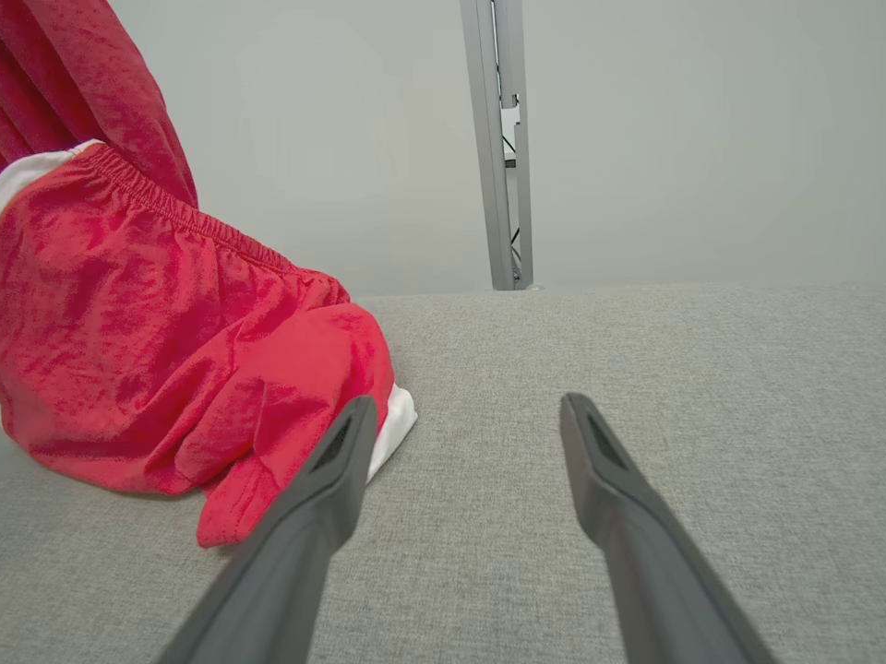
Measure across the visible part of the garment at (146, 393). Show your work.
Real size ≈ 15.6 cm
Opposite edges: (94, 482), (241, 234)
Size in pixels = sqrt((241 - 94)^2 + (482 - 234)^2) = 288 px
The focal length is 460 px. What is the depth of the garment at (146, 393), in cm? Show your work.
Depth = focal length * real size / size in pixels = 460 * 15.6 / 288 = 24.9 cm
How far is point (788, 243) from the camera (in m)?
0.623
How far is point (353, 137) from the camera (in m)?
0.627
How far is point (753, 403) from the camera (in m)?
0.244
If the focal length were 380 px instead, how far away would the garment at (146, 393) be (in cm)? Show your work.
Depth = focal length * real size / size in pixels = 380 * 15.6 / 288 = 20.6 cm
